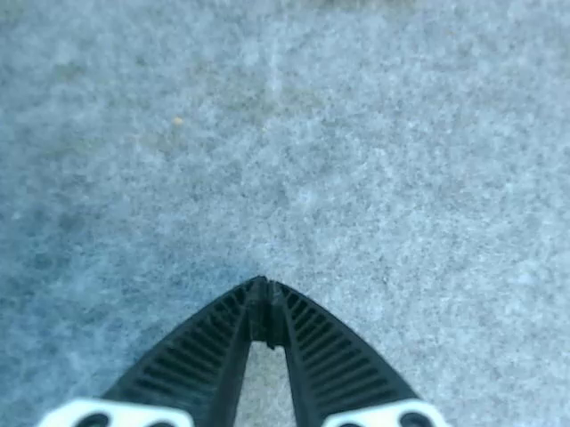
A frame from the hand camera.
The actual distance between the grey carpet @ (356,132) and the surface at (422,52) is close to 3.7 centimetres.
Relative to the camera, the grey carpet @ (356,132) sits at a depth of 13.4 centimetres.
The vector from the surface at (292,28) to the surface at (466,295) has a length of 10.6 centimetres.
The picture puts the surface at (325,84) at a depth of 13.3 centimetres.
